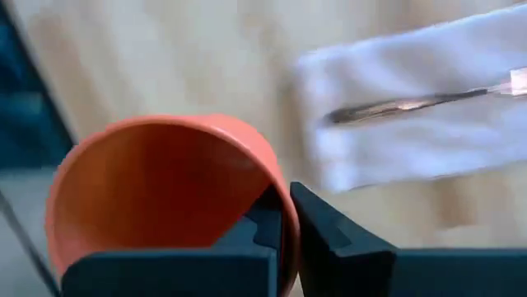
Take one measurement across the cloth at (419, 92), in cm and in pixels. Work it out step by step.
Real span ~ 12.0 cm
Edge pixels: (406, 33), (438, 176)
Span in pixels = sqrt((438 - 406)**2 + (176 - 33)**2) = 147 px
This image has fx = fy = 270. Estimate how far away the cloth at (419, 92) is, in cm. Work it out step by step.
Depth = focal length * real span / span in pixels = 270 * 12.0 / 147 = 22.0 cm
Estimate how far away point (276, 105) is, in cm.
23.6
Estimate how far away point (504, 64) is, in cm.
20.0
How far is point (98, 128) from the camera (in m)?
0.272
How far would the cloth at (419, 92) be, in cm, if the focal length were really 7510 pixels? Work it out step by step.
Depth = focal length * real span / span in pixels = 7510 * 12.0 / 147 = 613.1 cm
